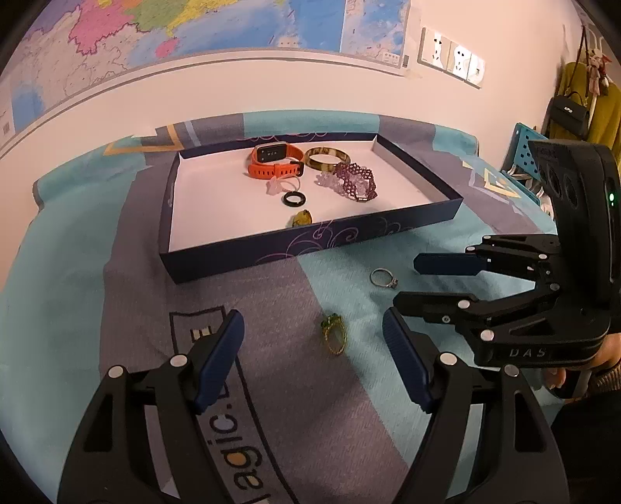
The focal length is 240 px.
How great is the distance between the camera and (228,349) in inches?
3.64

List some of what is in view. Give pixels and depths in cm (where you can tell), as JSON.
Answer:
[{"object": "green stone", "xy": [334, 336], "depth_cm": 14.3}, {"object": "black ring", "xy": [294, 199]}, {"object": "amber bangle", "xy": [326, 158]}, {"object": "navy box", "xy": [311, 248], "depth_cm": 18.6}, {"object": "silver ring", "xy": [383, 277]}, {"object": "pink ring", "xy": [281, 184]}]

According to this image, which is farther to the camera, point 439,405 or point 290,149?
point 290,149

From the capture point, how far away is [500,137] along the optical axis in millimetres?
567

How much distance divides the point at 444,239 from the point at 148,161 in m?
0.43

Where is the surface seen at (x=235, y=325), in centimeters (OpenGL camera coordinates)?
(-3.6, -3.5, -10.4)

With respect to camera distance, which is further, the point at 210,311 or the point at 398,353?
the point at 210,311

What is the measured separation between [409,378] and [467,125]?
0.70m

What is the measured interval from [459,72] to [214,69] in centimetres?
52.7

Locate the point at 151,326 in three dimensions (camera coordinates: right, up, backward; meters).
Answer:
(-0.109, -0.052, -0.128)

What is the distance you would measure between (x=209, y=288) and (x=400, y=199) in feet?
0.73

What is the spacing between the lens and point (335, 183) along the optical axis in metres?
0.26

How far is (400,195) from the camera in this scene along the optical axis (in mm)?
268

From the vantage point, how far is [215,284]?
0.527 feet

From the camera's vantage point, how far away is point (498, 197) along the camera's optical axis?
32.1 cm

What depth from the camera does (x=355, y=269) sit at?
0.18 m

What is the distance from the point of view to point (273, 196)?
0.777 feet

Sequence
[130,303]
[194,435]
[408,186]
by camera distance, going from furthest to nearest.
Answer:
[408,186] > [130,303] > [194,435]
